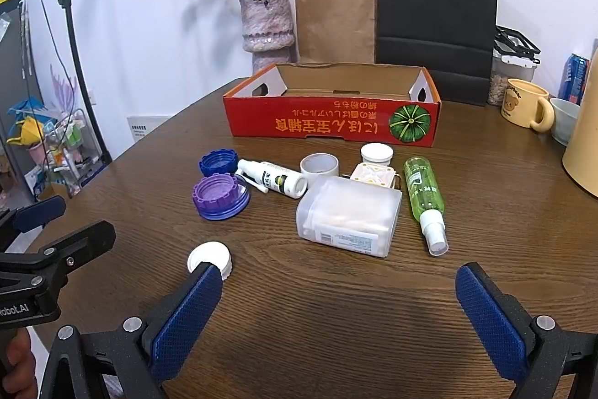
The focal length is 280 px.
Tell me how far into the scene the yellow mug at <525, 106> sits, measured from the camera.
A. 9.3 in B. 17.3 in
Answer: B
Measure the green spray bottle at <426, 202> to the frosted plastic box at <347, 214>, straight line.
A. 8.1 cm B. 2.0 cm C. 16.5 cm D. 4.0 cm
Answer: A
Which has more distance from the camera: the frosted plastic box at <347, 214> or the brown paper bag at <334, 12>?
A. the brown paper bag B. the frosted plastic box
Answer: A
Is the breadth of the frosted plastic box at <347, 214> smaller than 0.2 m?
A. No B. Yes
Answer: B
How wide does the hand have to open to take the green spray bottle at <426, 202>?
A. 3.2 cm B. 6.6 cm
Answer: A
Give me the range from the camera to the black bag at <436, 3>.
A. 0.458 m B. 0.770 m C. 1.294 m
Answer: A
